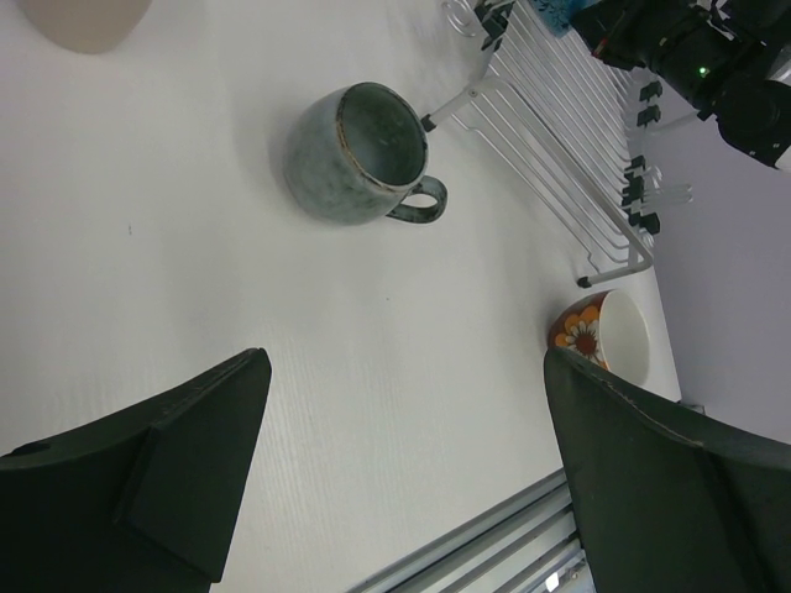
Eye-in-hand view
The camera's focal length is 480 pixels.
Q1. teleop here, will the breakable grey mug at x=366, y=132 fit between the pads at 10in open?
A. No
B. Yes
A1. B. Yes

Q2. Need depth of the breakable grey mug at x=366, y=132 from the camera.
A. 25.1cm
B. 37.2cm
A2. B. 37.2cm

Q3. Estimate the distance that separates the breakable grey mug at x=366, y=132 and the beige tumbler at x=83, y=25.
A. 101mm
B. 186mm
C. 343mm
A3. B. 186mm

